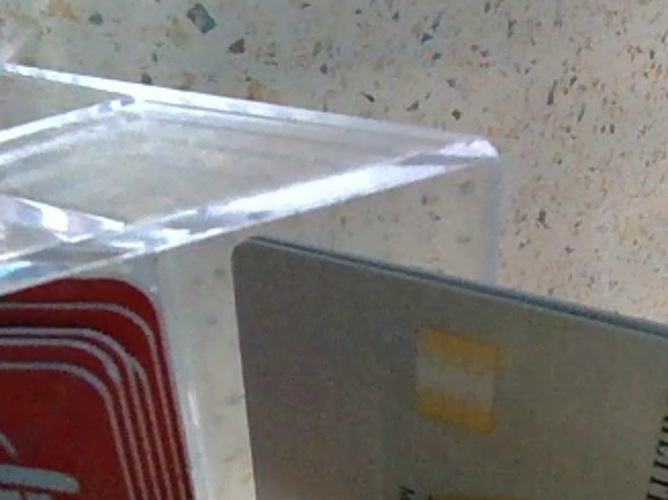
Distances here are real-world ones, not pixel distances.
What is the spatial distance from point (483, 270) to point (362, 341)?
0.112 meters

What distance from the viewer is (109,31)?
11.3 cm

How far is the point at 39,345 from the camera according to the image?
69 millimetres

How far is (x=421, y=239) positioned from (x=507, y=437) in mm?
97

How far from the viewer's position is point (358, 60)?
0.145m

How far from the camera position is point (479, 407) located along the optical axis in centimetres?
7.9

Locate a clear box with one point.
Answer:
(170,170)

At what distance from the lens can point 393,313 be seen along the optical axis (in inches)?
3.21

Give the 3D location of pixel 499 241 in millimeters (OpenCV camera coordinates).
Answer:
(41, -2, 193)

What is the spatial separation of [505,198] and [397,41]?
56 mm

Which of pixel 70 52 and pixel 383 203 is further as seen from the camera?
pixel 383 203

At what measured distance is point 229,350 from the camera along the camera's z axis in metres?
0.146

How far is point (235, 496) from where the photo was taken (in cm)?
15.9

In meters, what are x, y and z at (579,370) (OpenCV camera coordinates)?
(0.023, 0.011, 0.072)

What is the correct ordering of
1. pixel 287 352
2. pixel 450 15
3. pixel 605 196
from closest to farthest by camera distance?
pixel 287 352
pixel 450 15
pixel 605 196

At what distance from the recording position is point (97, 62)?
0.372 ft

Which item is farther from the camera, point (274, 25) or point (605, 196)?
point (605, 196)
